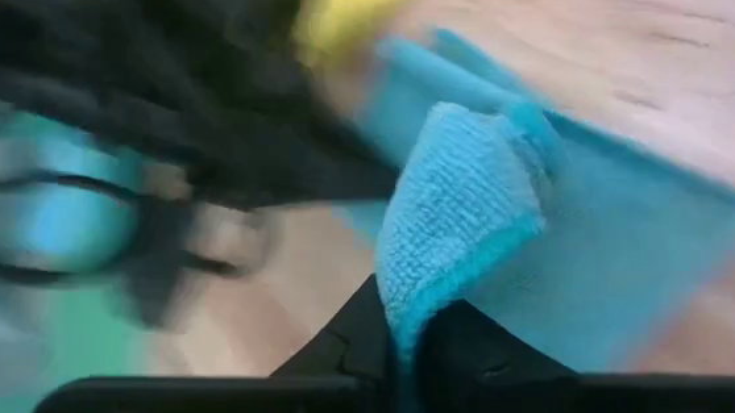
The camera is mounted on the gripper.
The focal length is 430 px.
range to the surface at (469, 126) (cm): 10.4
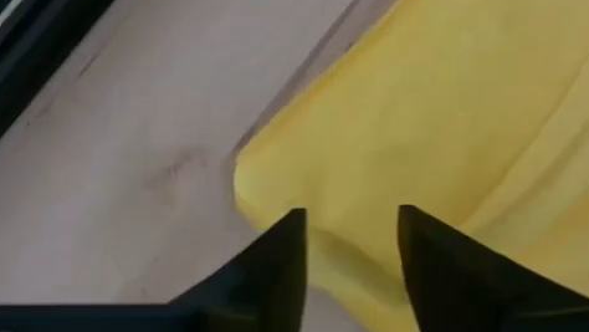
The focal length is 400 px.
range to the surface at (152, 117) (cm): 18.3
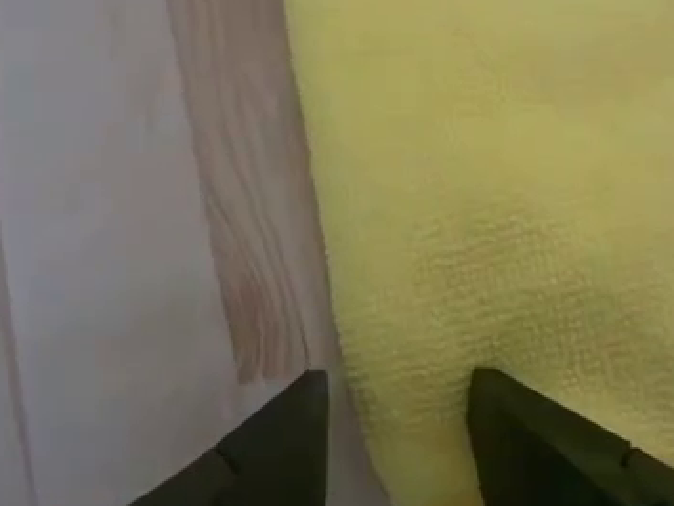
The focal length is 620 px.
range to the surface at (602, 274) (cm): 10.4
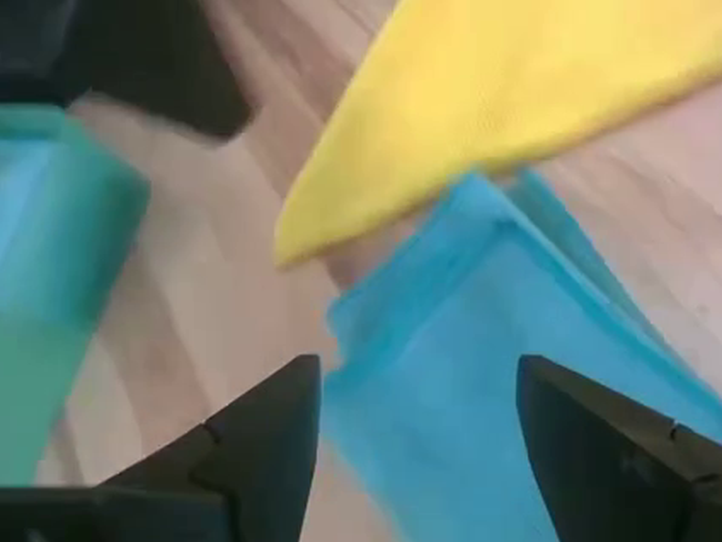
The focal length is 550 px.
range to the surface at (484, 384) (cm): 17.7
